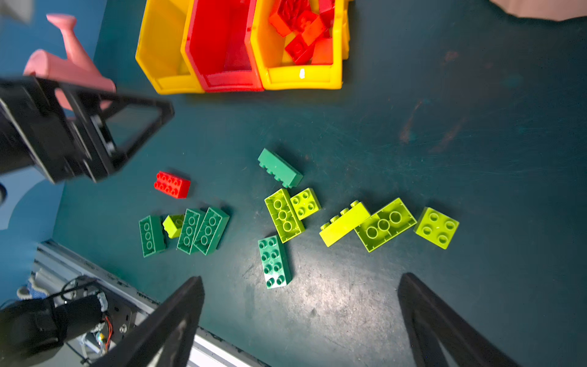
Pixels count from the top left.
(1) Suppose one were moved onto the camera's line of sight to the other, both keeping their distances. Which of the loose red brick at 172,184 or the lime bricks at 384,223 would do the blocking?
Solution: the lime bricks
(2) If the loose red brick at 172,184 slides left in the image, does the sideways gap between it and the lime bricks at 384,223 get smaller?
Solution: no
(3) If the two objects switched spots, which would shift right in the camera's view, the dark green bricks at 274,261 or the loose red brick at 172,184?
Solution: the loose red brick
(4) To shift a digital zoom from framing the lime bricks at 384,223 to framing the dark green bricks at 274,261, which horizontal direction must the view pan in the image, right or left?
Solution: left
(5) If a depth map placed the loose red brick at 172,184 at the distance where the lime bricks at 384,223 really is, would the mapped distance for the loose red brick at 172,184 be too low or too high?
Solution: too low
